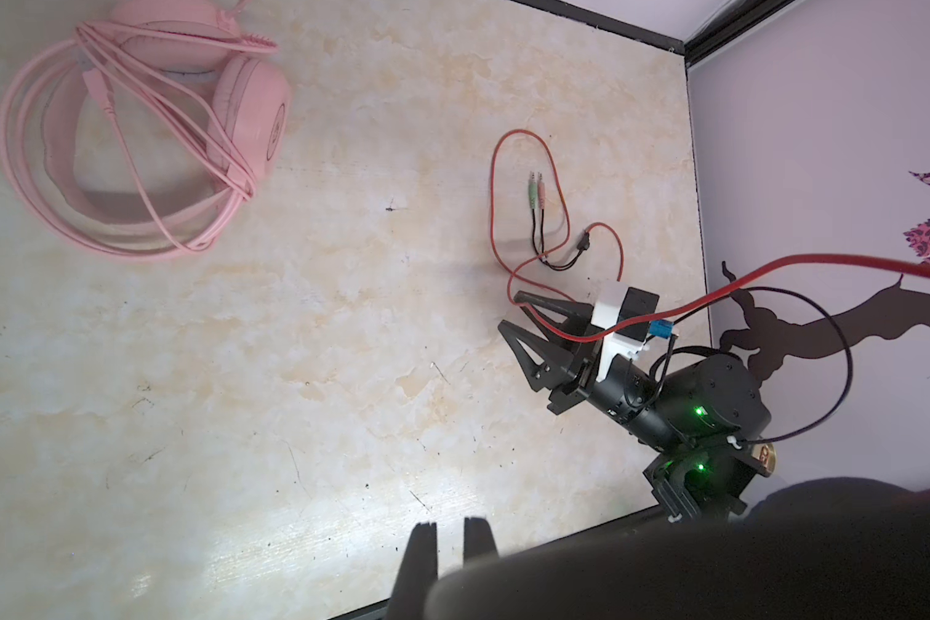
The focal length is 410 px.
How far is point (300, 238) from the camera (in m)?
0.443
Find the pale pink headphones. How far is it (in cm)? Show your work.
Pixel: (169, 45)
Edges: (2, 165), (290, 92)
Apparent size = √((290 - 2)² + (165 - 92)²) = 297 px
Real size ≈ 24.3 cm
Depth = focal length · real size / apparent size = 410 · 24.3 / 297 = 33.5 cm
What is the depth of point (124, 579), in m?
0.363
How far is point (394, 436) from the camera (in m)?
0.473
